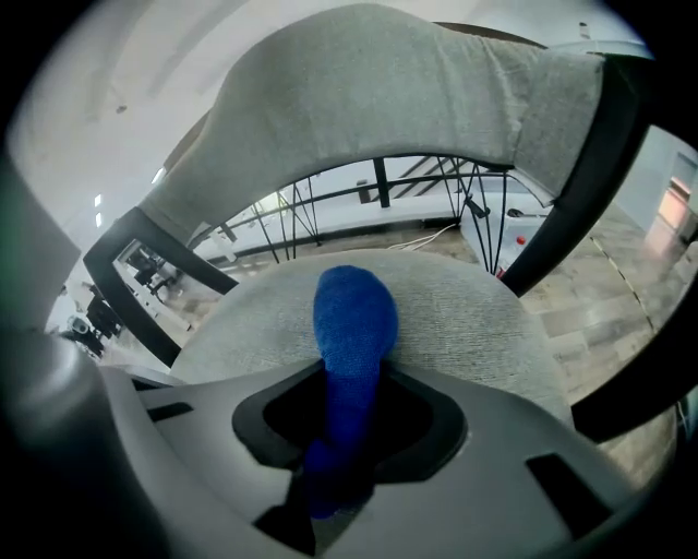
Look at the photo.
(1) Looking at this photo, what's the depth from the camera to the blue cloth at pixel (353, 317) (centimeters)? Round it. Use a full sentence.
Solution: In this image, the depth of the blue cloth at pixel (353, 317) is roughly 10 centimeters.
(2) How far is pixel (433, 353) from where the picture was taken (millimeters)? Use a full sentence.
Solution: From the lens, pixel (433, 353) is about 100 millimeters away.
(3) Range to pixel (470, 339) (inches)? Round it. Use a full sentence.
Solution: Pixel (470, 339) has a depth from the camera of 4 inches.
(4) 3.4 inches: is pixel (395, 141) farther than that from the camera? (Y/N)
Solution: Y
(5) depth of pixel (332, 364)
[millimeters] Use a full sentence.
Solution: In this image, the depth of pixel (332, 364) is roughly 88 millimeters.
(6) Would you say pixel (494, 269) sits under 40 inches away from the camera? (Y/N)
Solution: Y
